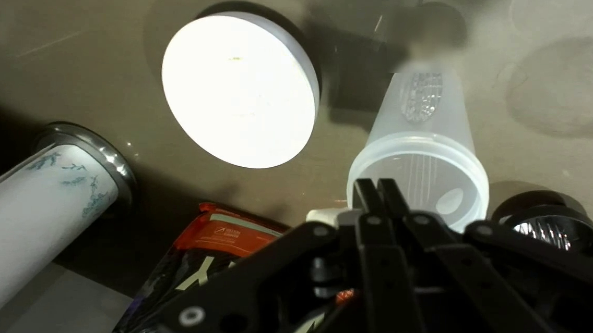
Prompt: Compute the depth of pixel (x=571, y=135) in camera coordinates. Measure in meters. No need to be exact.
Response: roughly 0.37 meters

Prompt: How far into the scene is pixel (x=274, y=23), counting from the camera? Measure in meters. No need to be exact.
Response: roughly 0.36 meters

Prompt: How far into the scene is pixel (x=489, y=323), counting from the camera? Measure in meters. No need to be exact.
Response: roughly 0.07 meters

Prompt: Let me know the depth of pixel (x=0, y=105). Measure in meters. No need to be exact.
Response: roughly 0.61 meters

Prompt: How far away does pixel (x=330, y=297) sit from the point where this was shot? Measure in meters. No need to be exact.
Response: roughly 0.12 meters

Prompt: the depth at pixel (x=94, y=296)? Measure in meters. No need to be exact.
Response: roughly 0.62 meters

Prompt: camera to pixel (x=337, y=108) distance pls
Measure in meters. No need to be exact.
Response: roughly 0.43 meters

